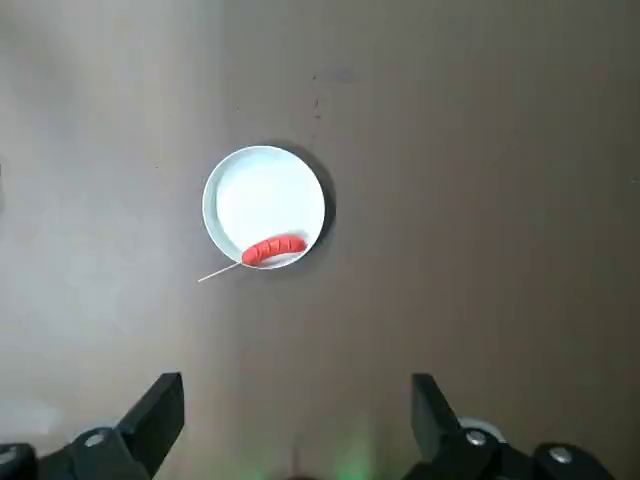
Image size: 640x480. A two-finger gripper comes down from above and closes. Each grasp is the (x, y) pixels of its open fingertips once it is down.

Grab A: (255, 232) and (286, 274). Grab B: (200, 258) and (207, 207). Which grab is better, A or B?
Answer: A

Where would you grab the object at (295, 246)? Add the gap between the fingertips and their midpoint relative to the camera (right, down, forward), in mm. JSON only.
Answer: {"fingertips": [[274, 228], [292, 268]], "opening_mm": 68, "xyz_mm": [-59, 11, 601]}

